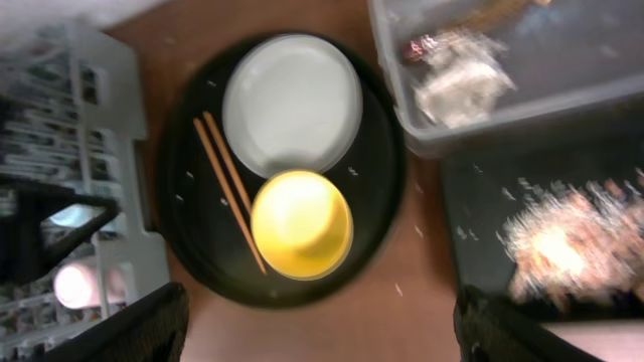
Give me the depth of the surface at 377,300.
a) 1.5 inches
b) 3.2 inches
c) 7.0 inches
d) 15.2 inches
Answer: d) 15.2 inches
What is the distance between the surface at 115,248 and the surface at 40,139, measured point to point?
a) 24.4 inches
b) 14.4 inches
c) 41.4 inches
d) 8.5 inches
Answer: d) 8.5 inches
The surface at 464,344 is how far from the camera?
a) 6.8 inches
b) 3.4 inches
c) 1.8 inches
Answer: b) 3.4 inches
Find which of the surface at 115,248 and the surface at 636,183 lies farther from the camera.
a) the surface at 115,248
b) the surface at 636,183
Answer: a) the surface at 115,248
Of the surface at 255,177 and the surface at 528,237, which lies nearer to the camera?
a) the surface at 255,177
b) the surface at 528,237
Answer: b) the surface at 528,237
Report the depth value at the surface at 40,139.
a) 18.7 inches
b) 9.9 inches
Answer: a) 18.7 inches
